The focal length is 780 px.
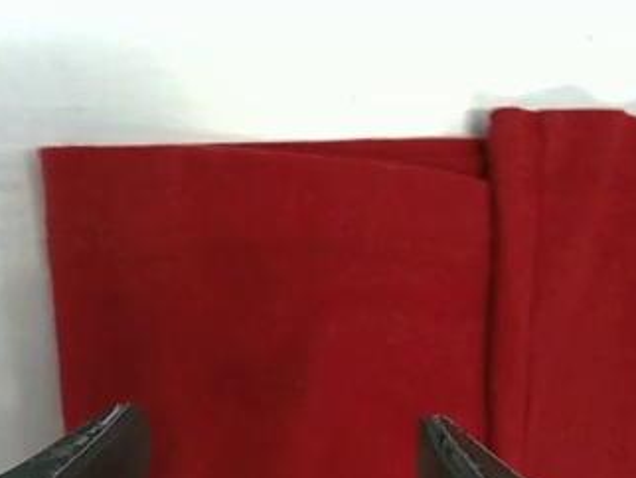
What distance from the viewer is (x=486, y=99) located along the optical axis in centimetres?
24.4

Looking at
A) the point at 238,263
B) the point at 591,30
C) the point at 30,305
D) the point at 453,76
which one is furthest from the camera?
the point at 591,30

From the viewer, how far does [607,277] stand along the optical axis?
10.56 inches

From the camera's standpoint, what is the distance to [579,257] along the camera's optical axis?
0.257 meters

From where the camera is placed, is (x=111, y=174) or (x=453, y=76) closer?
(x=111, y=174)

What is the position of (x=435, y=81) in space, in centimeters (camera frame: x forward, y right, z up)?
(23.3, 3.4, 4.5)

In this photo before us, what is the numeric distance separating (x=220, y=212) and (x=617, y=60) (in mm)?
165

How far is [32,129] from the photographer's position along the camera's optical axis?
170 mm

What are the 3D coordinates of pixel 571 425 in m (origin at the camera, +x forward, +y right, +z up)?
(0.261, 0.087, -0.064)

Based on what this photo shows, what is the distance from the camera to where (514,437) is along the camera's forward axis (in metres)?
0.242

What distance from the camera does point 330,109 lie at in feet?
0.698

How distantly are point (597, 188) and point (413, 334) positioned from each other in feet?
0.283

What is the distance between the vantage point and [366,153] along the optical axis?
0.219 m

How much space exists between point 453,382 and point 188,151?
10.6 centimetres

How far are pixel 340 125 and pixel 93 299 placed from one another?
82 mm

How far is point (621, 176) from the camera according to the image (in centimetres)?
26.6

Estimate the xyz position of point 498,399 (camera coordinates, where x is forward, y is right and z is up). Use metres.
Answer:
(0.239, 0.056, -0.050)

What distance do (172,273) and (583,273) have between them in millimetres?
144

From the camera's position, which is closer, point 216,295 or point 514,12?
point 216,295

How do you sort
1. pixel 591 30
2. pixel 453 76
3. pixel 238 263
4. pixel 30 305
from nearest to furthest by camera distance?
pixel 30 305 → pixel 238 263 → pixel 453 76 → pixel 591 30

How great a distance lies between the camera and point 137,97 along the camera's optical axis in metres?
0.183

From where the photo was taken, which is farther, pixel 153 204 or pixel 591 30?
pixel 591 30

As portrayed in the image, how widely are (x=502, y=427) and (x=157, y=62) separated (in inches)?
5.82
